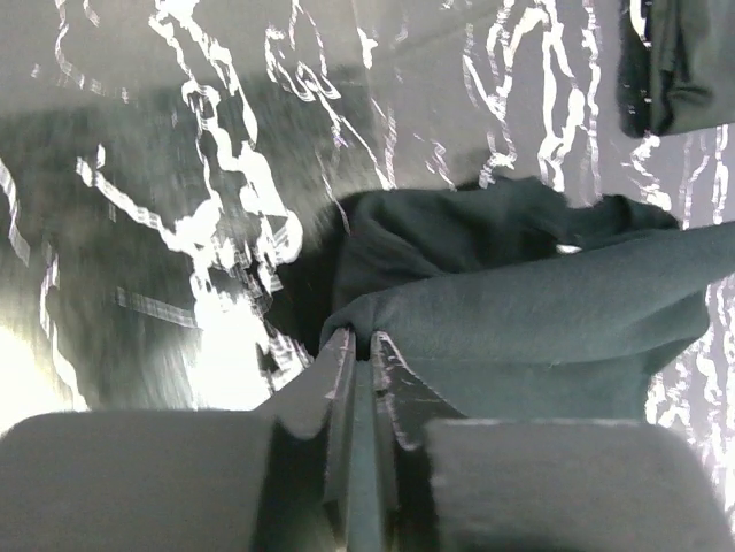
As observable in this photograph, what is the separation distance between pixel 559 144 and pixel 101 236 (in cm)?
26.6

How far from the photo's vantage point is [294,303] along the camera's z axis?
0.215 metres

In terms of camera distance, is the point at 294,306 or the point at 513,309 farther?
the point at 294,306

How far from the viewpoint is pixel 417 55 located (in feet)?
0.742

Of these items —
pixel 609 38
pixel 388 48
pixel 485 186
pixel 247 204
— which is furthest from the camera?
pixel 609 38

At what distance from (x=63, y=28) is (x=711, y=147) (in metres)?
0.471

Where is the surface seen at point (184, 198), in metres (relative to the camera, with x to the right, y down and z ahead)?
(-0.076, -0.033, 0.182)

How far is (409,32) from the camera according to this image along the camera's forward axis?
0.727 feet

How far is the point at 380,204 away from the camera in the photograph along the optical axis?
0.743 ft

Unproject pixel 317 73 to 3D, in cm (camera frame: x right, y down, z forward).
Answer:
(-2.3, -9.4, 20.1)

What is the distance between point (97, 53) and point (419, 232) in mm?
155

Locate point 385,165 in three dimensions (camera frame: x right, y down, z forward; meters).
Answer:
(0.008, -0.058, 0.227)

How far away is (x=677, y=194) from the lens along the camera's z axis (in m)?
0.374

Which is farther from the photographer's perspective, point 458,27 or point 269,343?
point 458,27

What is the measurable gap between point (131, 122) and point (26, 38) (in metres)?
0.038

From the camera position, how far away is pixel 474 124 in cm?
25.2

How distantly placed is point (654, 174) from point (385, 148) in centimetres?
25.2

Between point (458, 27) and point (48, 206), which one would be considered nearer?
point (48, 206)

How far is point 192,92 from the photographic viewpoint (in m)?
0.177

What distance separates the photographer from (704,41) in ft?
1.010

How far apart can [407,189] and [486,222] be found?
0.051 m

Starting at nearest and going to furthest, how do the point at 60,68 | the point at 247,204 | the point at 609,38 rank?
the point at 60,68
the point at 247,204
the point at 609,38

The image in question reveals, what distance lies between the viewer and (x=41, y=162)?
15.7 cm
